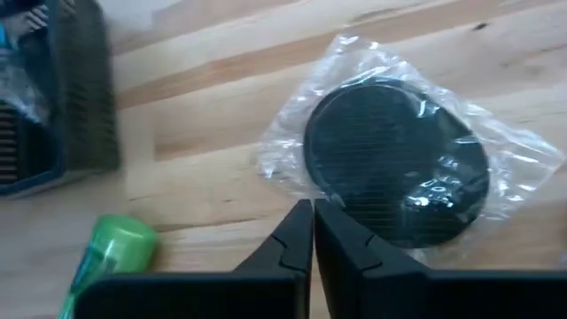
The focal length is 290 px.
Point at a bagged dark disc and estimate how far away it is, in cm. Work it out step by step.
Location: (396, 160)
Edge pixels: (320, 102), (472, 221)
Span in the image = √((472 - 320)² + (221 - 102)²) = 193 px
Physical span ≈ 10.0 cm
Depth = focal length × physical span / span in the image = 290 × 10.0 / 193 = 15.0 cm
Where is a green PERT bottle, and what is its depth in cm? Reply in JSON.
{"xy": [122, 243], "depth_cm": 16.5}
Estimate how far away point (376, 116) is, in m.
0.157
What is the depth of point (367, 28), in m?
0.175
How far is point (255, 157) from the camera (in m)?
0.178
